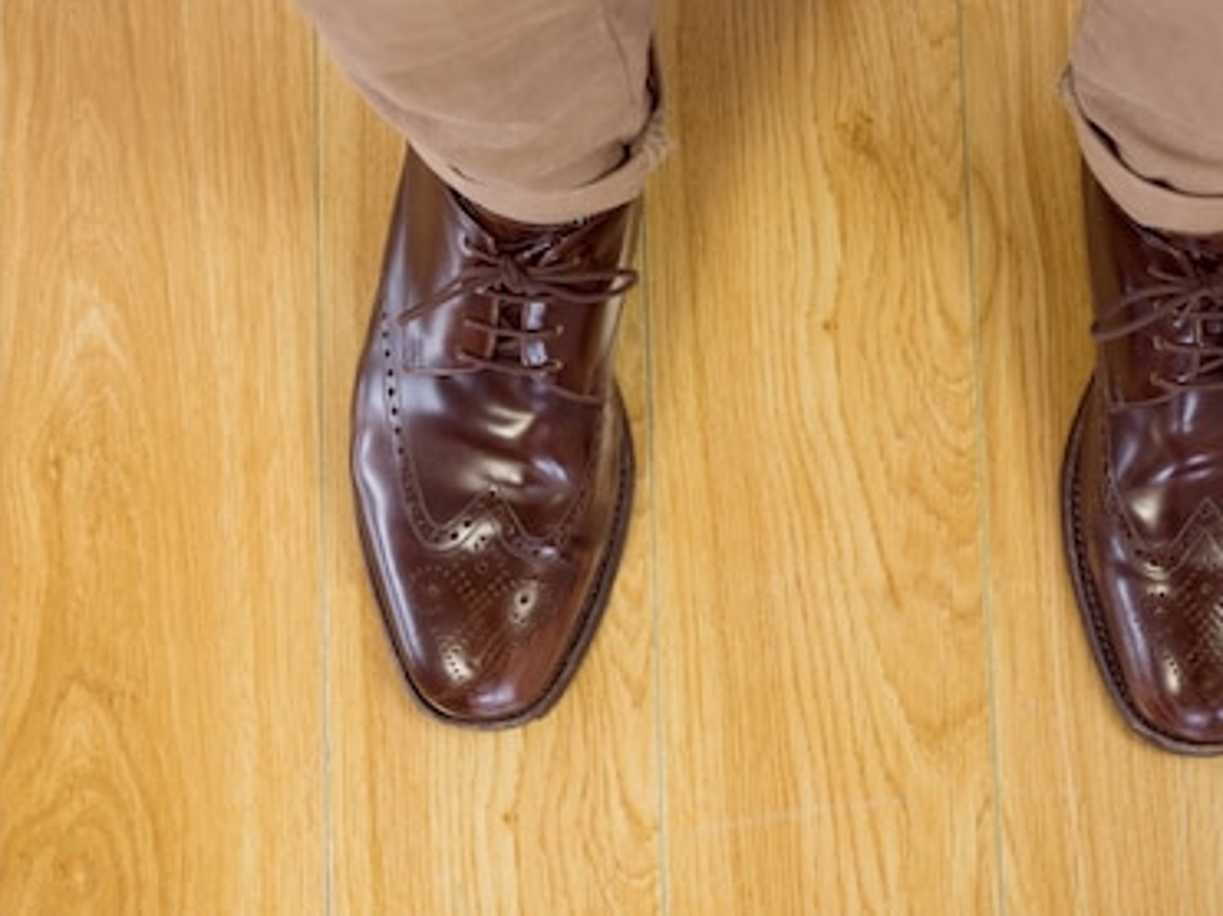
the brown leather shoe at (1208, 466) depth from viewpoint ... 99.8 centimetres
